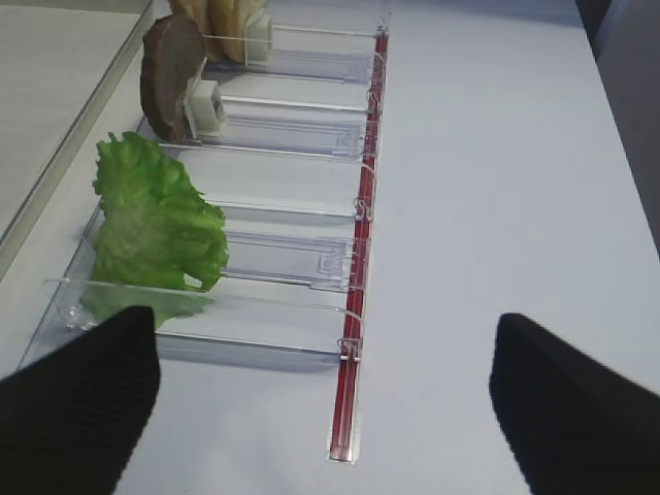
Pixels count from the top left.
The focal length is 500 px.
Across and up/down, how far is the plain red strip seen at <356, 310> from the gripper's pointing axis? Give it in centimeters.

1.7 right; 10.4 down

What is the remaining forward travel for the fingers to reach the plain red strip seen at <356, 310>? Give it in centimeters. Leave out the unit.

18.7

